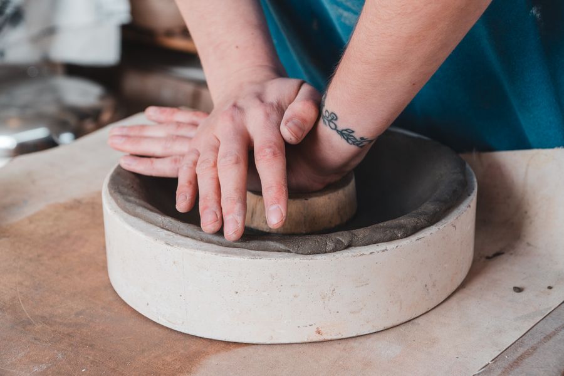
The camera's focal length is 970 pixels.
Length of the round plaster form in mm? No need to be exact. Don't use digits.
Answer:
two hundred sixty-two millimetres
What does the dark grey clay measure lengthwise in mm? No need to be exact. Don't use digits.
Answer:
two hundred ninety-six millimetres
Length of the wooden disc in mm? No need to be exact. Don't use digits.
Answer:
ninety-four millimetres
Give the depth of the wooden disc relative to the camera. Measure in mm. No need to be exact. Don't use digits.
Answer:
eight hundred eight millimetres
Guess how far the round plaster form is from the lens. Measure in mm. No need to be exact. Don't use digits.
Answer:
seven hundred five millimetres
